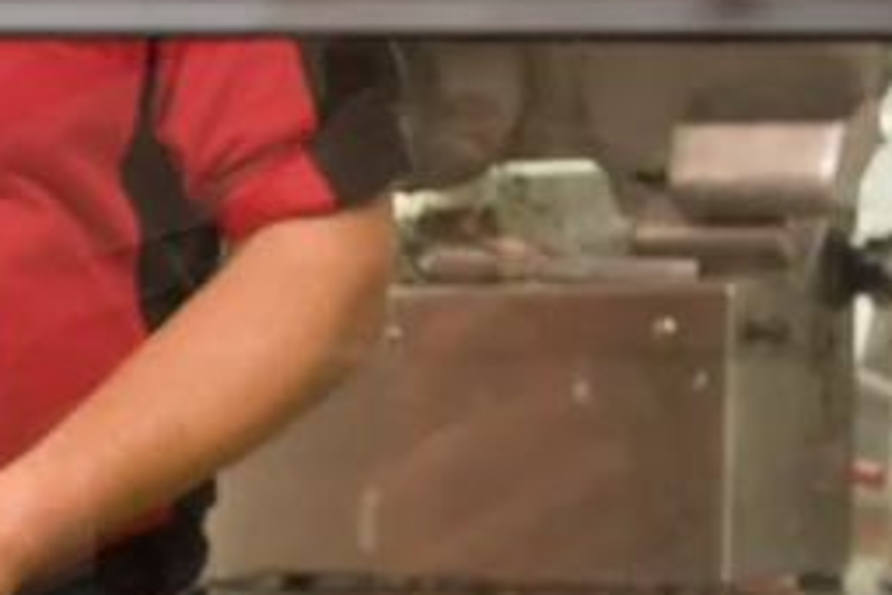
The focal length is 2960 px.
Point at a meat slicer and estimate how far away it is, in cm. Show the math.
Location: (596, 330)
Endpoints: (330, 589), (883, 43)
Size in the image = √((883 − 330)² + (589 − 43)²) = 777 px
Actual size ≈ 55.0 cm
Depth = focal length × actual size / size in the image = 2960 × 55.0 / 777 = 209.5 cm
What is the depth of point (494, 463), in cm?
211.3
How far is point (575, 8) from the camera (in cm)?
160.9
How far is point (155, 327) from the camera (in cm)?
190.0
